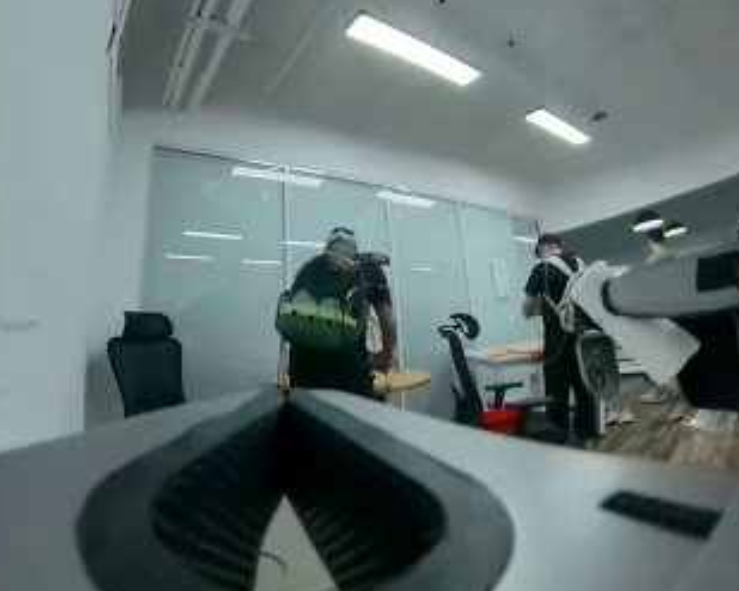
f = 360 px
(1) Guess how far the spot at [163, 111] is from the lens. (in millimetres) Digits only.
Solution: 2100
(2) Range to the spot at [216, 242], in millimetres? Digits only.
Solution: 2357
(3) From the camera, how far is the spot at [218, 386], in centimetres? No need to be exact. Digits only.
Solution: 234
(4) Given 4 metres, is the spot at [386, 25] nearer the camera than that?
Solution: yes
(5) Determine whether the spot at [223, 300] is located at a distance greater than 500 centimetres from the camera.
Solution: no
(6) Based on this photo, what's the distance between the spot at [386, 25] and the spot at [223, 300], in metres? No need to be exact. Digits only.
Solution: 2.11
